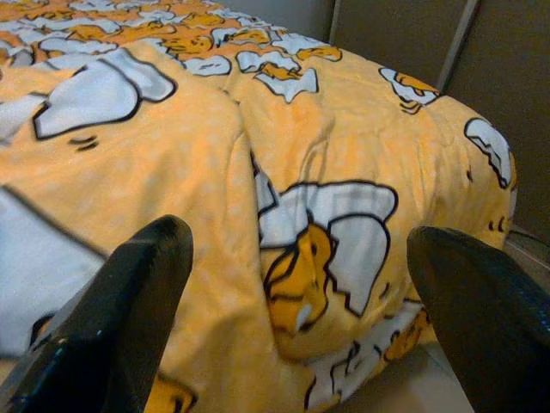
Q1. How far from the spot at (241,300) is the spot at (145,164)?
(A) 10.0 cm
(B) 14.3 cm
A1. B

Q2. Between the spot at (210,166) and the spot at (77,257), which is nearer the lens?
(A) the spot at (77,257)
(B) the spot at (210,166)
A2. A

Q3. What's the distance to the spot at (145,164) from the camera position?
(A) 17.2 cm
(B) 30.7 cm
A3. B

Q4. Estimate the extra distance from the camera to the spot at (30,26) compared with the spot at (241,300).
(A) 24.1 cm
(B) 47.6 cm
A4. B

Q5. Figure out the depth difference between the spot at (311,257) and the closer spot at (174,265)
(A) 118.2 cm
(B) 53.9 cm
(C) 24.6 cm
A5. C

